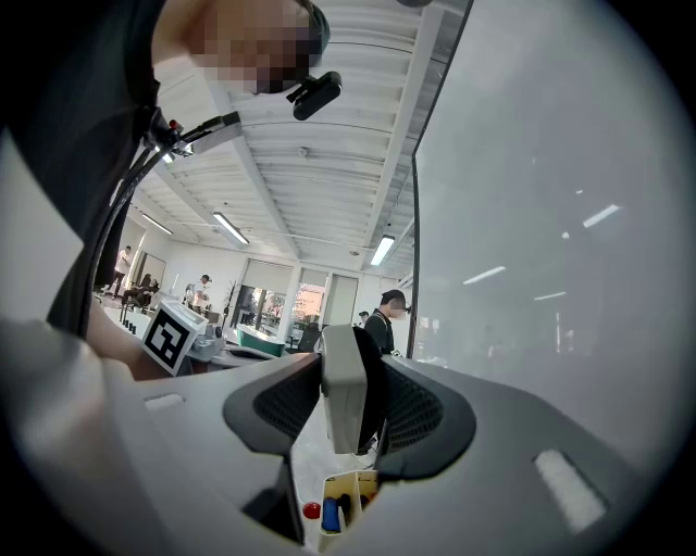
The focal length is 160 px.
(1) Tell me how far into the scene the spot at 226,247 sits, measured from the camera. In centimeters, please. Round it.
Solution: about 370 cm
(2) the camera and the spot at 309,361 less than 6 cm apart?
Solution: nope
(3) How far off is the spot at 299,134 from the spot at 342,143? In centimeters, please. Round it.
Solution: about 44 cm
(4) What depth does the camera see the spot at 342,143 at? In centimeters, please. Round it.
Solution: about 137 cm
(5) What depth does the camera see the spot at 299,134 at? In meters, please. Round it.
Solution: about 1.30 m
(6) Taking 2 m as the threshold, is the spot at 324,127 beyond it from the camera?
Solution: nope
